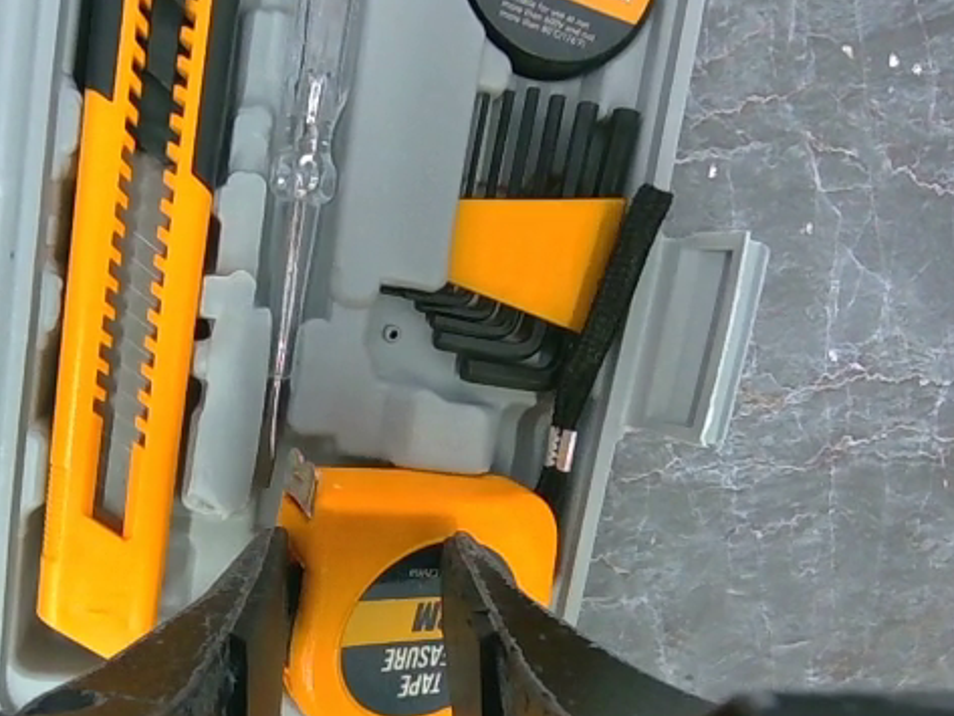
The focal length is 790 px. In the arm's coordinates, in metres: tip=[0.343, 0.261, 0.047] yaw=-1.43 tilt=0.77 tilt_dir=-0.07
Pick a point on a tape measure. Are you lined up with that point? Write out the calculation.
Tape measure: at (368, 682)
Going straight down, the gripper lands at: (364, 552)
Gap right in the picture ~ -0.001 m
Gap up in the picture ~ -0.024 m
Picture right, in the arm's axes = (cos(yaw), sin(yaw)) = (cos(-1.43), sin(-1.43)) = (0.140, -0.990)
Picture up, in the arm's axes = (-sin(yaw), cos(yaw)) = (0.990, 0.140)
Move = gap right * picture right + gap up * picture up = -0.001 * (0.140, -0.990) + (-0.024) * (0.990, 0.140) = (-0.024, -0.002) m
Goal = tip + move = (0.343, 0.261) + (-0.024, -0.002) = (0.319, 0.259) m
Distance to move = sqrt((-0.024)**2 + (-0.002)**2) = 0.024 m
Lined up (within 0.02 m)? 0.024 >= 0.02, so no
